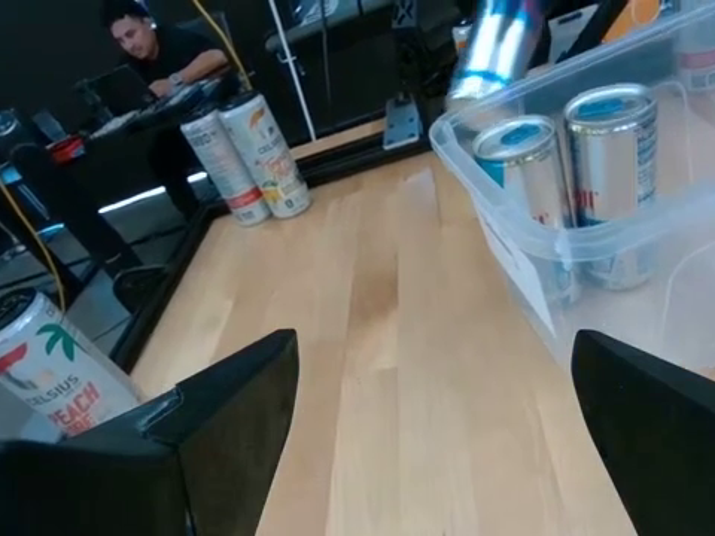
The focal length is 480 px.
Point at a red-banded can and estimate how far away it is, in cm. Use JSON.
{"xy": [204, 133], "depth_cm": 57.0}
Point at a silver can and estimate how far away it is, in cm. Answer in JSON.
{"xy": [611, 112], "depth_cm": 28.0}
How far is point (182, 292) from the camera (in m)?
0.58
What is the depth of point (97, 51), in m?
2.73
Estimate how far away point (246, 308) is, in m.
0.51
